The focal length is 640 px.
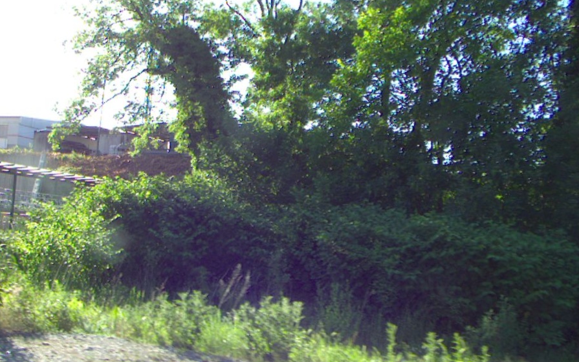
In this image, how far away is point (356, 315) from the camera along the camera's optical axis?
1662 cm

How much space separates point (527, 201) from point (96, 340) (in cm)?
1454

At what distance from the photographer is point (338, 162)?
24.7 meters

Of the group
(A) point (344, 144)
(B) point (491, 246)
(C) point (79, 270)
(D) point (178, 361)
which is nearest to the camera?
(D) point (178, 361)

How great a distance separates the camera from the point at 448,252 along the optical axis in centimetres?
1620

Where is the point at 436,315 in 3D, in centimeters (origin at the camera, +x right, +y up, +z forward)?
(355, -321, 1632)

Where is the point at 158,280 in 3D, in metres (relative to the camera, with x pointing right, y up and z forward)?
(-4.16, -3.04, 19.76)

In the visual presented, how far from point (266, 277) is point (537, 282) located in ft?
24.4

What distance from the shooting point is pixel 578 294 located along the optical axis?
54.1ft

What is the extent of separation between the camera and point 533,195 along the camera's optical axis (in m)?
20.5

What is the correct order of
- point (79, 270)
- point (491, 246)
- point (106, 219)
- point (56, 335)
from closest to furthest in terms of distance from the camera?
point (56, 335)
point (491, 246)
point (79, 270)
point (106, 219)

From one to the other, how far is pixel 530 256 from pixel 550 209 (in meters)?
7.68

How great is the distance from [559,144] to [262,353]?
1674 centimetres

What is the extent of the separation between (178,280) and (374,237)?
292 inches

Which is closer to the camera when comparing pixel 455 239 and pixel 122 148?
pixel 455 239

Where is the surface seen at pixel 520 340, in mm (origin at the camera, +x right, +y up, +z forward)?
(5230, -3566, 15503)

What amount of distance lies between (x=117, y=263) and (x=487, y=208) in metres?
10.9

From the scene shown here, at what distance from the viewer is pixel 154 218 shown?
20528mm

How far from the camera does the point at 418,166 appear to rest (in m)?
21.7

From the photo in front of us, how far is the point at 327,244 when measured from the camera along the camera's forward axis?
17.6m

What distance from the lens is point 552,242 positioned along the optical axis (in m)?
18.6

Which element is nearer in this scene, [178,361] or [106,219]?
[178,361]

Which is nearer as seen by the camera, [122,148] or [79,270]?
[79,270]
